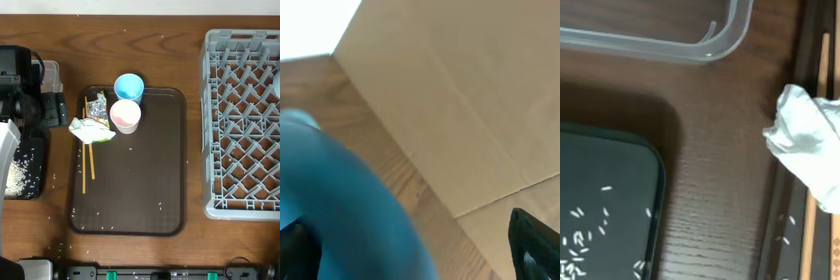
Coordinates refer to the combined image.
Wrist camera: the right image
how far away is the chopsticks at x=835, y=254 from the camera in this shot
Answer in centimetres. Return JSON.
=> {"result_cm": 27.0}
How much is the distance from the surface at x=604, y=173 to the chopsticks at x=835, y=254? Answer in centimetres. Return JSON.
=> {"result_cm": 16.2}
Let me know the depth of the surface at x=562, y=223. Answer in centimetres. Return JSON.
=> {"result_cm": 28.3}
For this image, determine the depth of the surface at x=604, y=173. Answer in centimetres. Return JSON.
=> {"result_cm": 28.0}
